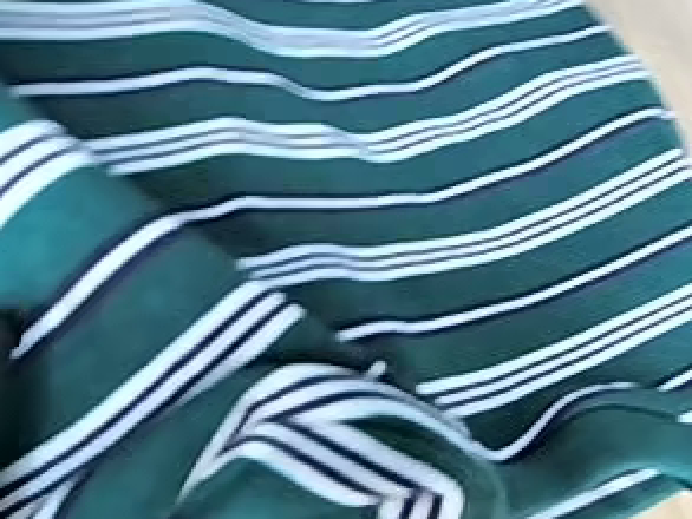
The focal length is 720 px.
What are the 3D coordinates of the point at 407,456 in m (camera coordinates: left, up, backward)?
(-0.009, -0.031, -0.112)

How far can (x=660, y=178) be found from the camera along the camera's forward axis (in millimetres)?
238

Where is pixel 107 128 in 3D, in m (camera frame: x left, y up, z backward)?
(0.055, 0.030, -0.161)

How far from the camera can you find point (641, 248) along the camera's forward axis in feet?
0.71

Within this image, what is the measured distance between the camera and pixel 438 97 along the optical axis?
0.732 ft

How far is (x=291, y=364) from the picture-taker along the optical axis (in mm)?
115

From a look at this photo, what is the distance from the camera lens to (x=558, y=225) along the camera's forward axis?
0.21m

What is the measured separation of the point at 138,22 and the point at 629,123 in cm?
16.2

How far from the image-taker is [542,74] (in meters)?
0.25

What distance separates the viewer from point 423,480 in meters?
0.11

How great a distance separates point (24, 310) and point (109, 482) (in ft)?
0.10

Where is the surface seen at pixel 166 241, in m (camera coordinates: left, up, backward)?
(0.030, 0.003, -0.116)

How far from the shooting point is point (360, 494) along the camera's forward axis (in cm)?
10.9

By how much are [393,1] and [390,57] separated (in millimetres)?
29

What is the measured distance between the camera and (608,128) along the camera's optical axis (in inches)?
9.55

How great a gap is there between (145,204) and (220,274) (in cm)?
1.8
